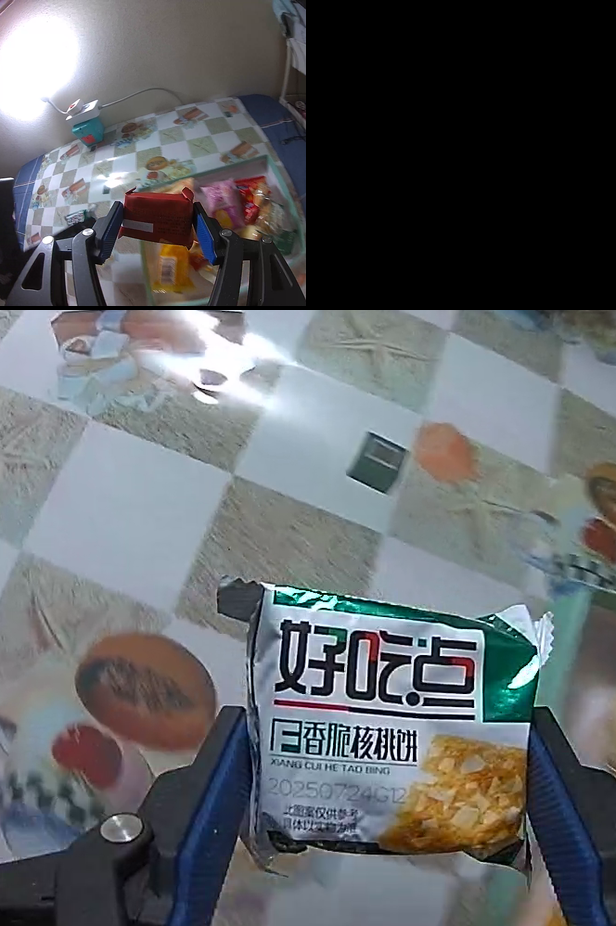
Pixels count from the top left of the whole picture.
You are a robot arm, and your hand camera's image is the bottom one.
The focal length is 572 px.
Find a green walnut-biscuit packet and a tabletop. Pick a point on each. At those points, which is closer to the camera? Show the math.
Green walnut-biscuit packet: pixel (390, 733), depth ≈ 10.2 cm
Tabletop: pixel (161, 530), depth ≈ 20.5 cm
Depths: 10.2 < 20.5
Answer: green walnut-biscuit packet
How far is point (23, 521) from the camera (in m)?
0.189
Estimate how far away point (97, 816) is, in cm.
16.8
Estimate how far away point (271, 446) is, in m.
0.228
